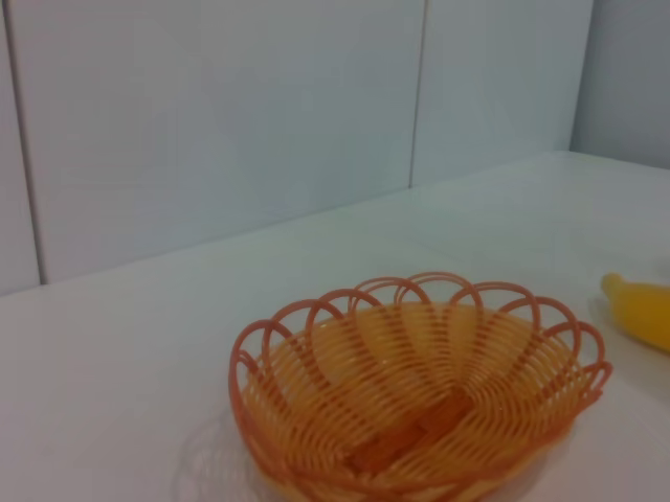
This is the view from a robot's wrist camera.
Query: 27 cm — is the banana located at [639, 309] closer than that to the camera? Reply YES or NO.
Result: NO
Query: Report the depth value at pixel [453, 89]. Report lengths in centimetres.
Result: 68.3 cm
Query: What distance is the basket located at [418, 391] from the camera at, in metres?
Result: 0.309 m
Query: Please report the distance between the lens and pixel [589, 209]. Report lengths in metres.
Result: 0.633 m
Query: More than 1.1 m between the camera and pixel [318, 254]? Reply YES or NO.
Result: NO
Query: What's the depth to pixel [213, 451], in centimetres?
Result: 27.7 cm
